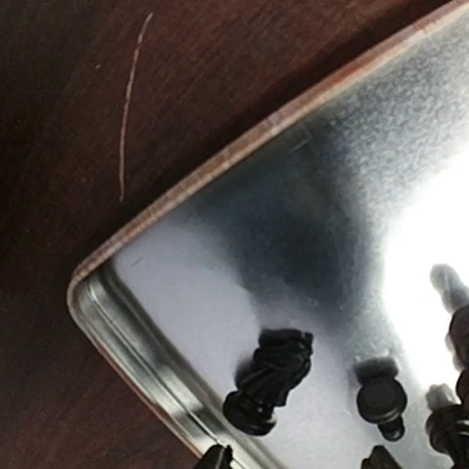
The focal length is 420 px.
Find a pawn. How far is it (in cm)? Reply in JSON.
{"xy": [381, 401], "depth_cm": 11.8}
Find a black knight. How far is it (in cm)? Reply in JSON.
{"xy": [273, 379], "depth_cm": 12.0}
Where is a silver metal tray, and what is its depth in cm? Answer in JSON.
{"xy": [257, 222], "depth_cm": 11.5}
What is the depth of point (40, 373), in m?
0.141
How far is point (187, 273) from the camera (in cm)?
12.1
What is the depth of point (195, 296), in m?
0.123
